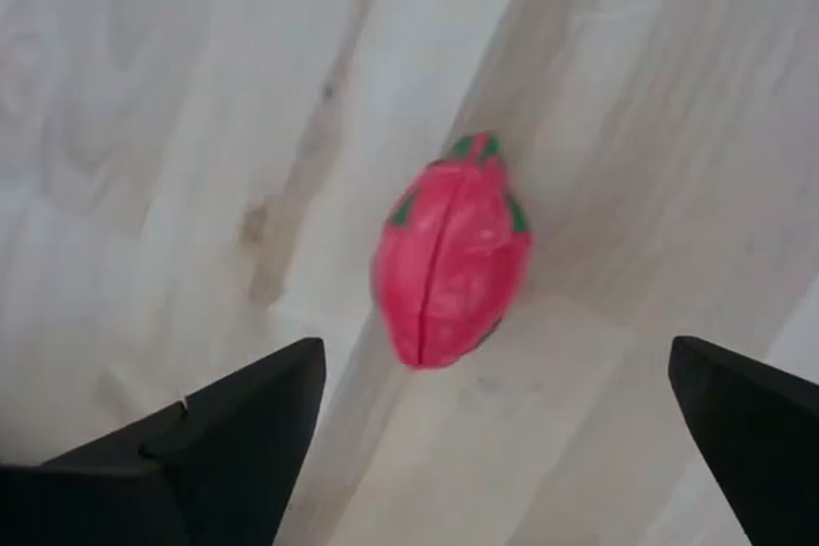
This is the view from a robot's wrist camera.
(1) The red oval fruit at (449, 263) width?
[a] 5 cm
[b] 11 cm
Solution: [a]
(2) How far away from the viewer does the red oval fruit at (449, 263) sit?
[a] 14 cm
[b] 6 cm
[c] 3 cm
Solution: [a]
